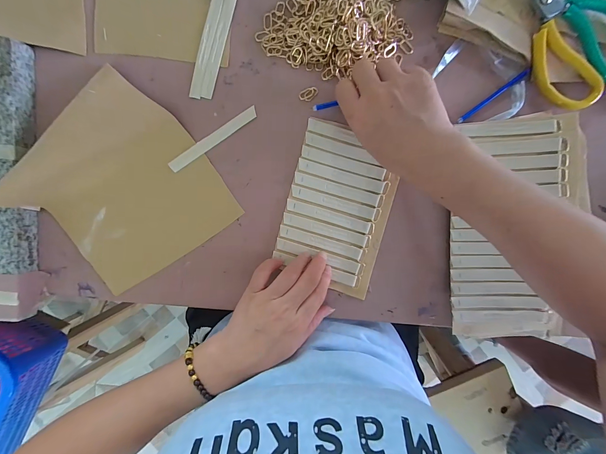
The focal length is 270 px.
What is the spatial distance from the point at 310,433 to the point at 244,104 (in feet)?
1.042

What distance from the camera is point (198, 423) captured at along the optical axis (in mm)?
204

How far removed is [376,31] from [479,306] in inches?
12.78

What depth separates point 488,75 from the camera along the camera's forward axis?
0.300 m

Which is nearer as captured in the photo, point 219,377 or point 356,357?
point 219,377

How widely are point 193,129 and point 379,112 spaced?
0.203 meters

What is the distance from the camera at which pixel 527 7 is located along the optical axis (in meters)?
0.287

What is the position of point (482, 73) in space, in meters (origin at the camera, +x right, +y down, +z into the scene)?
(0.203, -0.173, 0.301)

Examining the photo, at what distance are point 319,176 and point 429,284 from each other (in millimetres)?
186

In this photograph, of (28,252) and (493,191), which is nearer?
(493,191)

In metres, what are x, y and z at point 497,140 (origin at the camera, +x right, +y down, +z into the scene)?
(0.212, -0.094, 0.291)

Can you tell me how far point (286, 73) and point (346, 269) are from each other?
0.771ft

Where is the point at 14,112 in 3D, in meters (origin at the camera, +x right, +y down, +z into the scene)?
(-0.302, -0.120, 0.276)

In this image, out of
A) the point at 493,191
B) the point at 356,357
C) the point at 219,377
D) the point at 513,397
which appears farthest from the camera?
the point at 513,397

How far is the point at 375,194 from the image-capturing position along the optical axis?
1.015 feet

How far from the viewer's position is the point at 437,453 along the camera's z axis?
0.591 ft

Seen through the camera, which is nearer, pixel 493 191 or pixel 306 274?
pixel 493 191

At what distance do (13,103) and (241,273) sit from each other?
0.297 meters

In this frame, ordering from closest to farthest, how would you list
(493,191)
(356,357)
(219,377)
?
(493,191)
(219,377)
(356,357)

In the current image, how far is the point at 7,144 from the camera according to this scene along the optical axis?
0.276 m

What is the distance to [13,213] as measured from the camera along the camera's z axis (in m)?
0.282

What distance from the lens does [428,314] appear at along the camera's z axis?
0.326 meters

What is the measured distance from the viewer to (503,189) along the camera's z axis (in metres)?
0.209
